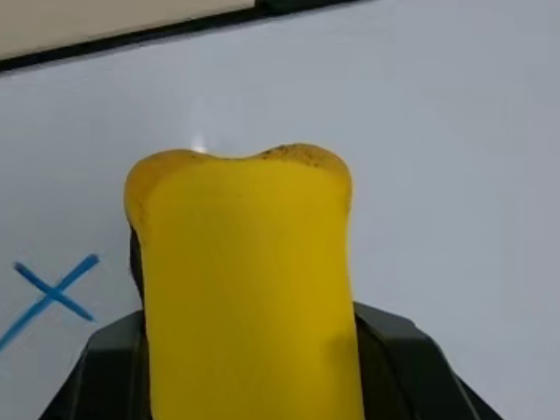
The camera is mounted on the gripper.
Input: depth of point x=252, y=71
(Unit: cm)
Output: ~15.9 cm
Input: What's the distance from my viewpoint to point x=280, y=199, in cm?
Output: ~9.2 cm
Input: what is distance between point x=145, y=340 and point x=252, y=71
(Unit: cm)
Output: ~9.1 cm
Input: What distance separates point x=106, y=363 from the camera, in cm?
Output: ~7.6 cm
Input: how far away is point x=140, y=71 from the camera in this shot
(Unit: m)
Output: ~0.155 m
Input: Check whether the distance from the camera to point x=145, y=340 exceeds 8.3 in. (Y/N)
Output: N
